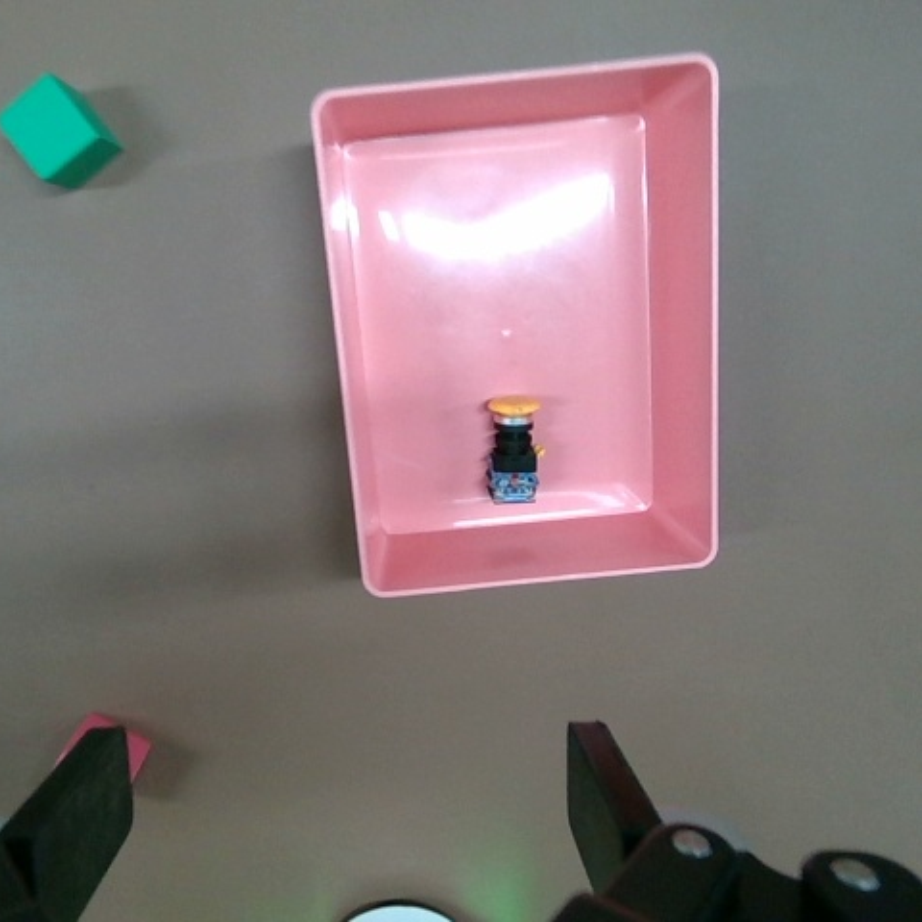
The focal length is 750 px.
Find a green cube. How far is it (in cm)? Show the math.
Position in the image: (50, 123)
Opposite edges: (26, 160), (90, 105)
Apparent span = √((90 - 26)² + (160 - 105)²) = 84 px
Real span ≈ 5.7 cm
Depth = focal length × real span / apparent span = 750 × 5.7 / 84 = 50.9 cm
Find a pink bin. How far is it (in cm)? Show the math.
Position in the image: (519, 221)
Opposite edges: (512, 73), (561, 578)
Apparent span = √((561 - 512)² + (578 - 73)²) = 507 px
Real span ≈ 33.3 cm
Depth = focal length × real span / apparent span = 750 × 33.3 / 507 = 49.3 cm
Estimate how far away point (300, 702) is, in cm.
63.8
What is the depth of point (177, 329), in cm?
56.2
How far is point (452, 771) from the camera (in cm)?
65.5
